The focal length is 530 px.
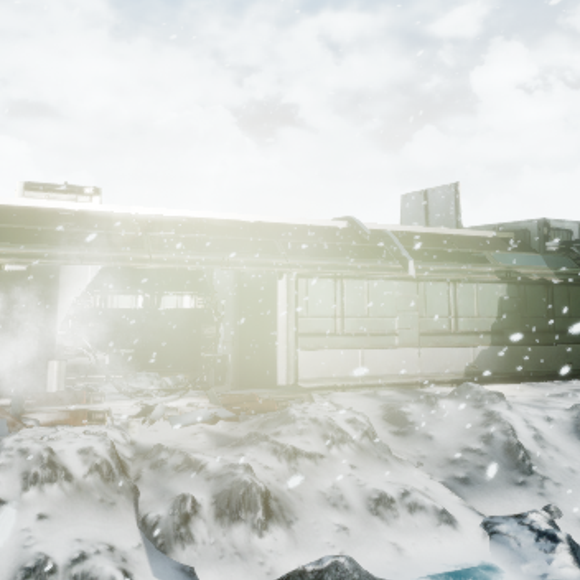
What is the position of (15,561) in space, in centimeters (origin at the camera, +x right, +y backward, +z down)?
(-302, -578, 294)

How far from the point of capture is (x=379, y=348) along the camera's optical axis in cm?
1442

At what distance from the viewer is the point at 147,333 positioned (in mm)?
19668

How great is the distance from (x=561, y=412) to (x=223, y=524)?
8437mm

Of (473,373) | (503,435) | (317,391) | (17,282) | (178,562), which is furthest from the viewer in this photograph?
(473,373)

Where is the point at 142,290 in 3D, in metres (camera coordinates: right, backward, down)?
(-5.69, -19.67, 0.04)

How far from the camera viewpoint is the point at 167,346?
1974cm

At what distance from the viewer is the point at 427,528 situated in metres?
8.45

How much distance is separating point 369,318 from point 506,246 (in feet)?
27.0

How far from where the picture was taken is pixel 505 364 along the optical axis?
16.4 meters

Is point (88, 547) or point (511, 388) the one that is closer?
point (88, 547)

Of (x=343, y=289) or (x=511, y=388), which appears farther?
(x=511, y=388)

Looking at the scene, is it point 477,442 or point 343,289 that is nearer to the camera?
point 477,442

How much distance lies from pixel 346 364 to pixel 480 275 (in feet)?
17.5

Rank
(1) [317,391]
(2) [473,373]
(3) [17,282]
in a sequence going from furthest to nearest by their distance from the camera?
(2) [473,373] > (1) [317,391] > (3) [17,282]

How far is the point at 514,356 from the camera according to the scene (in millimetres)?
16619

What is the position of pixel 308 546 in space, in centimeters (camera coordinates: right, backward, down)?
(16, -754, 329)

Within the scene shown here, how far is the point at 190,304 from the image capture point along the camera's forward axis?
20.6 metres

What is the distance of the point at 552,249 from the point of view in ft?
62.2

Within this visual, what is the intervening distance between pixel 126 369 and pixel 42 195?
619 cm

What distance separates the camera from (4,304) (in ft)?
33.5

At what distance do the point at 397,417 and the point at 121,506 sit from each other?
21.5ft

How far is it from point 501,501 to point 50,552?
277 inches
